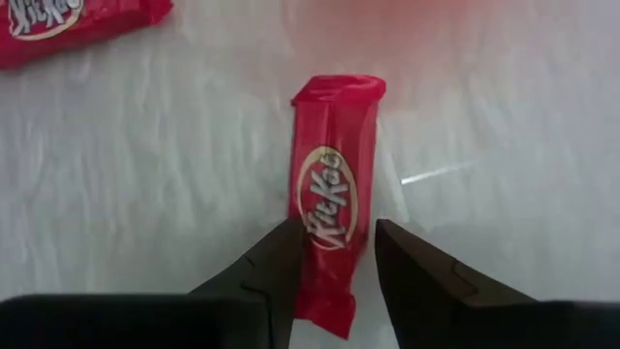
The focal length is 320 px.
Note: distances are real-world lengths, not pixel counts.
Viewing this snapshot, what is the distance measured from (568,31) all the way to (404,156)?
7.9cm

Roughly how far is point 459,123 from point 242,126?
0.084 m

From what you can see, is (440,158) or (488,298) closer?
(488,298)

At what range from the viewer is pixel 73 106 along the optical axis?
0.131 meters

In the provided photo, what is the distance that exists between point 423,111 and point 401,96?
0.034 ft

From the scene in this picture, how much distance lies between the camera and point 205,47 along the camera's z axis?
0.129 meters

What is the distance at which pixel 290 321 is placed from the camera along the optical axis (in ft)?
0.274

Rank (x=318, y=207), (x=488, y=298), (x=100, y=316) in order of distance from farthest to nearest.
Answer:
(x=318, y=207), (x=488, y=298), (x=100, y=316)

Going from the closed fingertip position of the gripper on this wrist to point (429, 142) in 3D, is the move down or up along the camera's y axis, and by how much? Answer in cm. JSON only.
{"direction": "up", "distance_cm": 3.1}

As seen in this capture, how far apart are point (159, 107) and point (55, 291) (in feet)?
0.278

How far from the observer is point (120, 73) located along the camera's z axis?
0.130 m

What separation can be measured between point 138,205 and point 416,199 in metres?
0.109

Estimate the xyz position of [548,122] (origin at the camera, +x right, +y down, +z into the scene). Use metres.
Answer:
(0.089, -0.020, 0.116)

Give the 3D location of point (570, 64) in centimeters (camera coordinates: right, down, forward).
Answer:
(9.8, -4.2, 11.7)

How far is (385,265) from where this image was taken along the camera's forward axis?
9.3 centimetres

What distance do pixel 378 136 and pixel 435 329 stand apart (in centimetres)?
7.3

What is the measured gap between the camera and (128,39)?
13.1cm

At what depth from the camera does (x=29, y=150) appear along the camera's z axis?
13.0 centimetres

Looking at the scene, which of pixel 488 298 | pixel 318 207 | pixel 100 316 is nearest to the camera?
pixel 100 316

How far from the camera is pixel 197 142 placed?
12.5cm

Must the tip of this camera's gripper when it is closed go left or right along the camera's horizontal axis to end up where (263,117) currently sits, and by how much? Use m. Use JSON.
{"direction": "left", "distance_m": 0.029}

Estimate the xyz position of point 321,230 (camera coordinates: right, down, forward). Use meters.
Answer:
(0.004, 0.020, 0.112)

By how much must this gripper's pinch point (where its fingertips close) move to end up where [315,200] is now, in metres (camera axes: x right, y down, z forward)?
(-0.009, -0.010, 0.004)

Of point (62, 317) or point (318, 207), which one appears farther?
point (318, 207)

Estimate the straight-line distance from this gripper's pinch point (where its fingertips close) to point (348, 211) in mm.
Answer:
7

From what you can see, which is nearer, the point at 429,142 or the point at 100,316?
the point at 100,316

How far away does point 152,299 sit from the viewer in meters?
0.035
